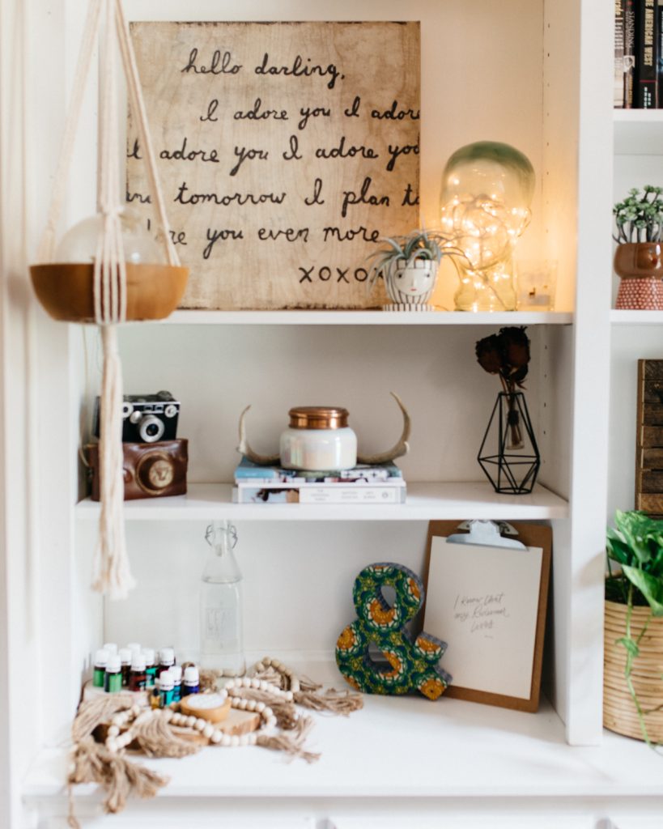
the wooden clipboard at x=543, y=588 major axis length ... 0.30 meters.
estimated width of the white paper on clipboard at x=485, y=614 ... 0.19 meters.
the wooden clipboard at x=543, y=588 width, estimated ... 0.20 meters.
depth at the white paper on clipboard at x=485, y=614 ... 2.10 meters.
